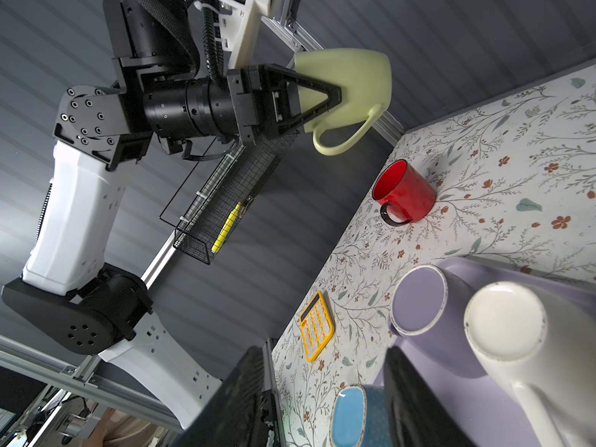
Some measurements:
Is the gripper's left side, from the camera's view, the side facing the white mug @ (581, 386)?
no

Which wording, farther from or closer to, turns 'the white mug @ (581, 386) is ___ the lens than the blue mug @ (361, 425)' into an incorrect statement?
farther from

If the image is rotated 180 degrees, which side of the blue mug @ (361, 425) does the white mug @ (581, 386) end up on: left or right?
left

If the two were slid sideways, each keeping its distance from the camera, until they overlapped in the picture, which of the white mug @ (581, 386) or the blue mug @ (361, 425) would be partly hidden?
the blue mug

